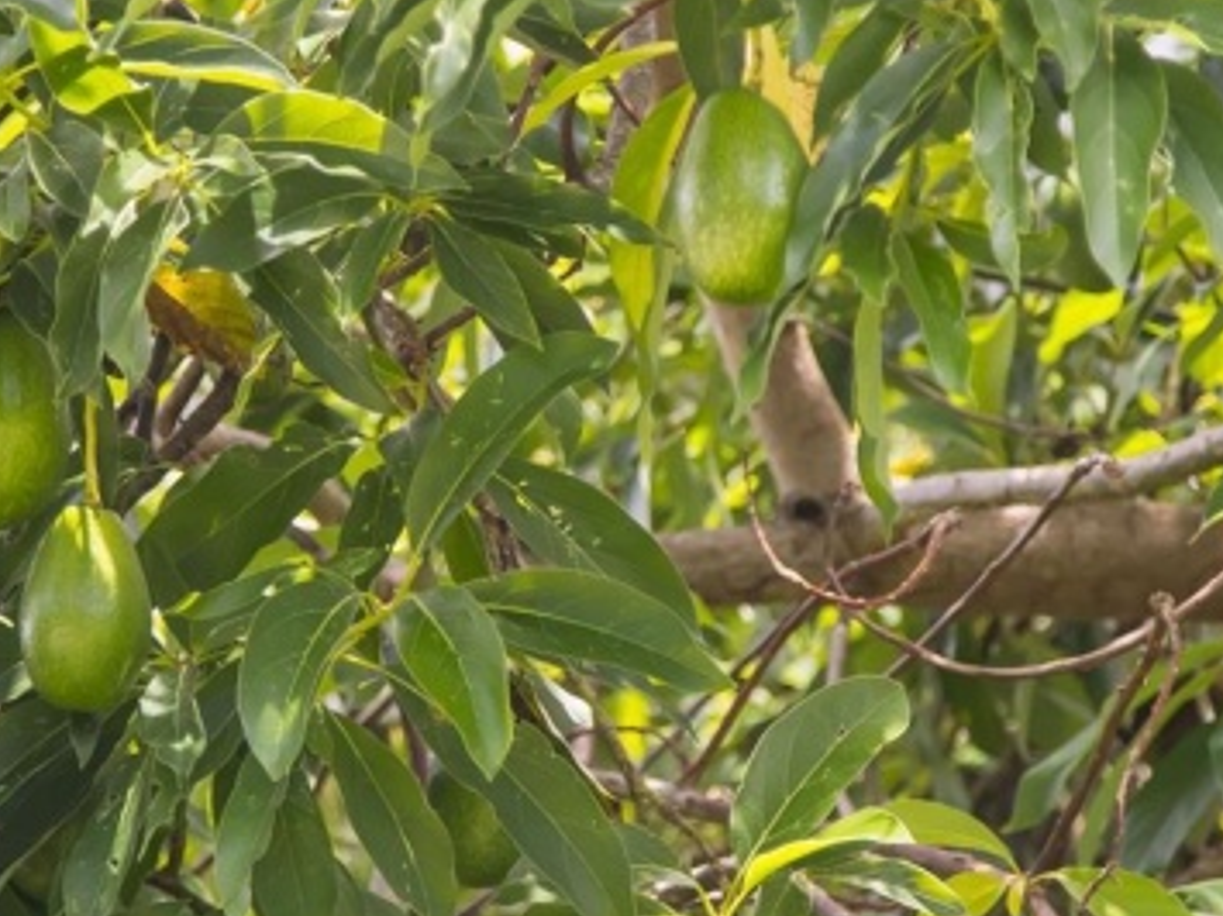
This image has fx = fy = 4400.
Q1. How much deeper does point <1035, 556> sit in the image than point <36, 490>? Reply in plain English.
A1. I'd say 86 cm.

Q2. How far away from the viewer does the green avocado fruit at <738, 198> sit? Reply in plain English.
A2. I'd say 226 cm.

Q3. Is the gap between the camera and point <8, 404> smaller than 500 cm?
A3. Yes

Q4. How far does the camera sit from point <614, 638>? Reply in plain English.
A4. Around 233 cm.

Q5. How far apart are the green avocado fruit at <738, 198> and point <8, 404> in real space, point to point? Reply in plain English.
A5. That's roughly 42 cm.

